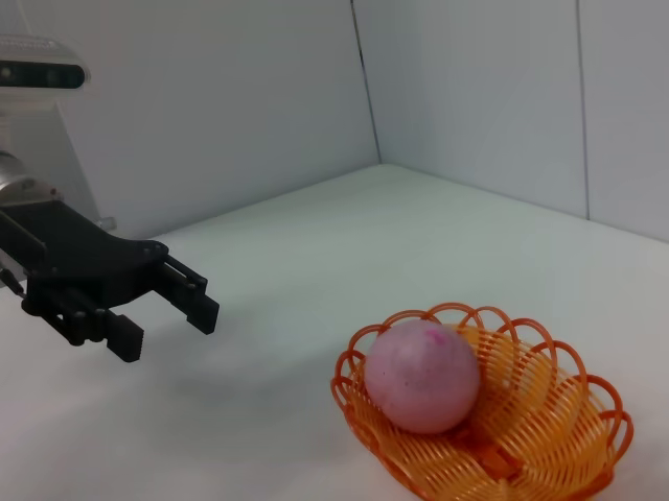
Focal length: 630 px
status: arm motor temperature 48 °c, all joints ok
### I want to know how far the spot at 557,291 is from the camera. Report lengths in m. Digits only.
0.491

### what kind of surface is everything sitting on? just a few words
a plain white surface

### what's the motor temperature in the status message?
the arm motor temperature is 48 °c.

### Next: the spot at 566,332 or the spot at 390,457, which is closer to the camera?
spot at 390,457

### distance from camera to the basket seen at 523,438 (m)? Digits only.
0.337

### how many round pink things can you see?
there's just one round pink thing.

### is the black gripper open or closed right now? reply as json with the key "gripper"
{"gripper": "open"}

